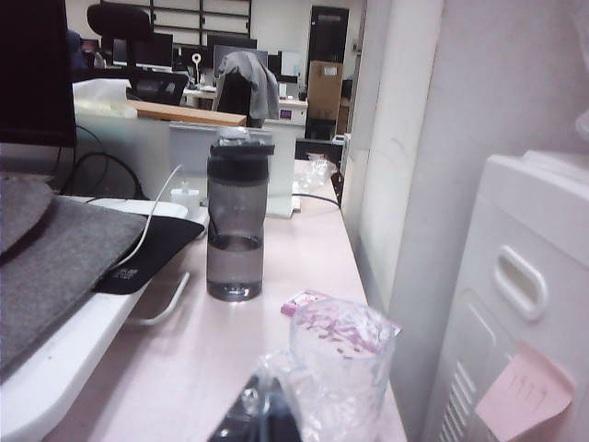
How long is the smoky-grey bottle near <236, 221> in actual size? about 8.3 inches
How far away from the viewer does the grey cloth near <55, 258> sit? about 16.2 inches
How far should the jaws open to grab the smoky-grey bottle near <236, 221>? about 2.6 inches
Can you tell how far the smoky-grey bottle near <236, 221> is from the camera? about 19.2 inches
How far do you reckon the grey cloth near <55, 258> is from the smoky-grey bottle near <236, 221>? about 7.3 inches
